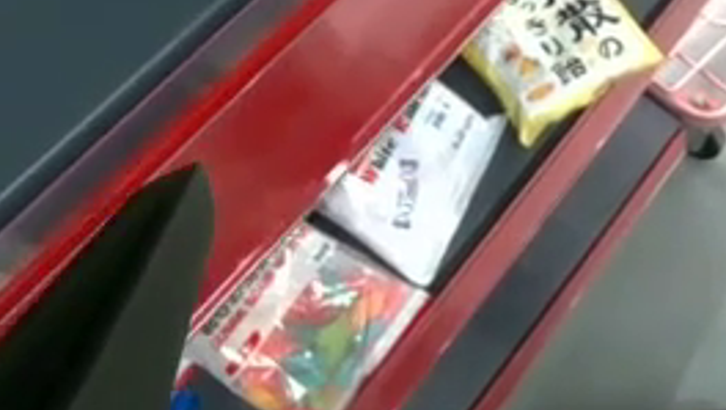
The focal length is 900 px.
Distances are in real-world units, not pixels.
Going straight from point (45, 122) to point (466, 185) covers 18.8 inches.
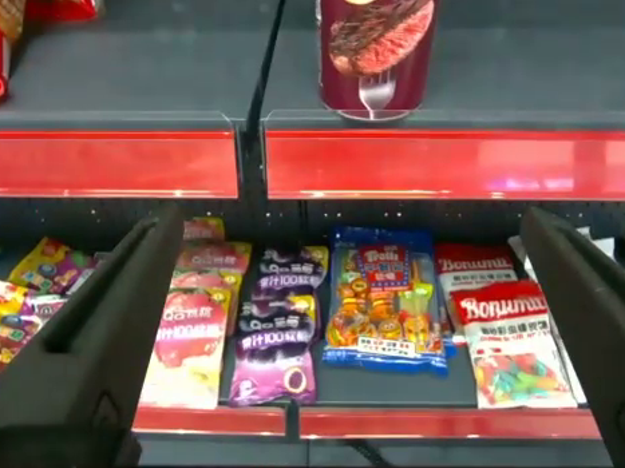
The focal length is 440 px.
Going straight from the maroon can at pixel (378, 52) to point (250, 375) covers 18.2 inches.
